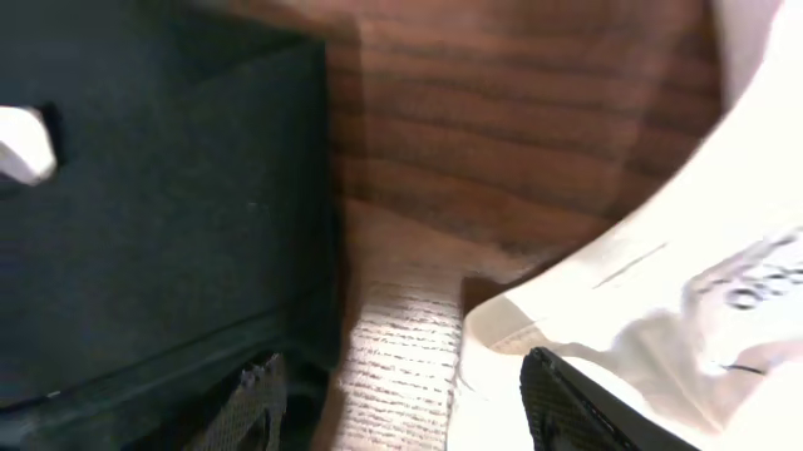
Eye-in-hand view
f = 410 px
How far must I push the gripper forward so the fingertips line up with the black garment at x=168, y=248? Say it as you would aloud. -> Five centimetres.
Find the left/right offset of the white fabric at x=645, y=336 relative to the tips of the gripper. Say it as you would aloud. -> Six centimetres right.
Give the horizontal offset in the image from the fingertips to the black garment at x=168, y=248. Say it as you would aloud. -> Eight centimetres left.
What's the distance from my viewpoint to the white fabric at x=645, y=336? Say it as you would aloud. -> Eleven centimetres.
